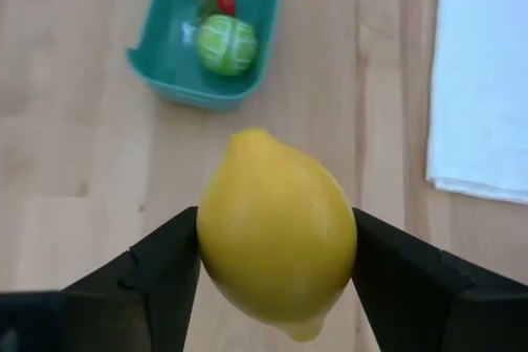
Q: In OpenGL-style texture coordinates with v = 0 at the bottom of the image, which has the smaller v, the yellow lemon located at [277, 231] or the green ball located at [225, 39]?
A: the yellow lemon
Q: Suppose the yellow lemon located at [277, 231] and the green ball located at [225, 39] were aligned directly in front of the lens, one behind the other. Which would be hidden, the green ball located at [225, 39] or the yellow lemon located at [277, 231]?
A: the green ball
